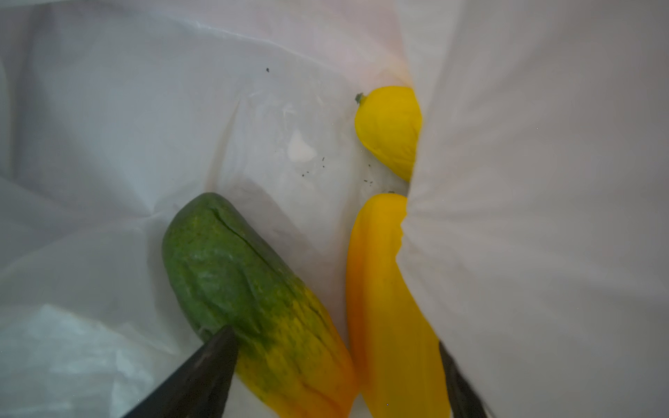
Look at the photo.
| the yellow fruit seen at x=389, y=119 vertical alignment error from the gripper axis, hand camera (m; use signs: + is down) | -0.066 |
| the yellow fruit seen at x=389, y=119 observed depth (m) | 0.143 |
| the yellow fruit seen at x=389, y=119 L-R distance from jaws (m; positive means left) | -0.034 |
